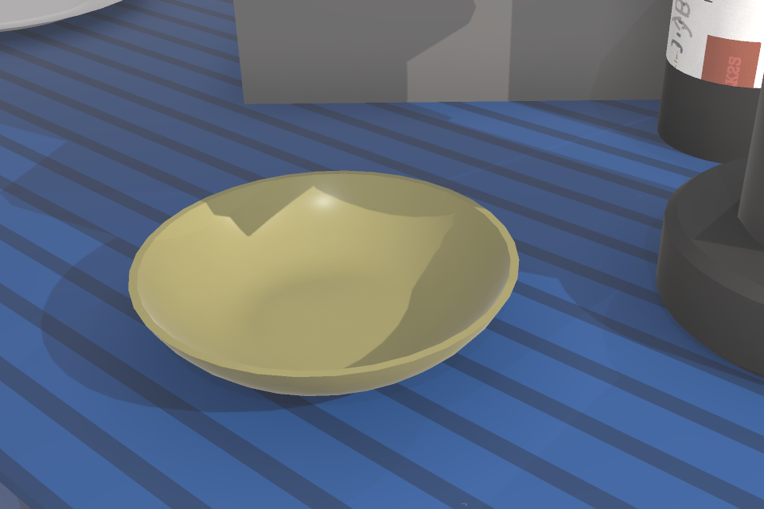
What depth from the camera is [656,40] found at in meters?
0.535

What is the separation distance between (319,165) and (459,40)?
0.370 feet

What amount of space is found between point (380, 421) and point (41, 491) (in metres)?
0.108

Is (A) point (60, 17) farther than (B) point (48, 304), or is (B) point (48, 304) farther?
(A) point (60, 17)

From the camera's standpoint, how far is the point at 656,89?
21.64 inches

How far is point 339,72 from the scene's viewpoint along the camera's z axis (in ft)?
1.808

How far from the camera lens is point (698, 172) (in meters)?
0.474

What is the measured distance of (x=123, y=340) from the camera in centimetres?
36.9

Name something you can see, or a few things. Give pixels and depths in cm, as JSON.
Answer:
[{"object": "bowl", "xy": [324, 280], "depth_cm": 39.4}]

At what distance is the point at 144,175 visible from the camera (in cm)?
48.8

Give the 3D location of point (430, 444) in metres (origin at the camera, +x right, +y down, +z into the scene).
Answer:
(0.015, 0.061, 0.317)

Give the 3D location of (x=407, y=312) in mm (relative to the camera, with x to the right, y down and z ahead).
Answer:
(9, 22, 373)

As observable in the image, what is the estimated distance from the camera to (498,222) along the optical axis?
1.224 feet

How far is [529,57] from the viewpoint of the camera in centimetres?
54.3

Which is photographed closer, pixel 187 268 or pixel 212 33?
pixel 187 268

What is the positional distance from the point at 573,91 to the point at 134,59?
27.9 centimetres

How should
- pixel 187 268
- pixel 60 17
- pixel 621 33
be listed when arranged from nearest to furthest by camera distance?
1. pixel 187 268
2. pixel 621 33
3. pixel 60 17

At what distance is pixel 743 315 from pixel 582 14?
0.248 metres
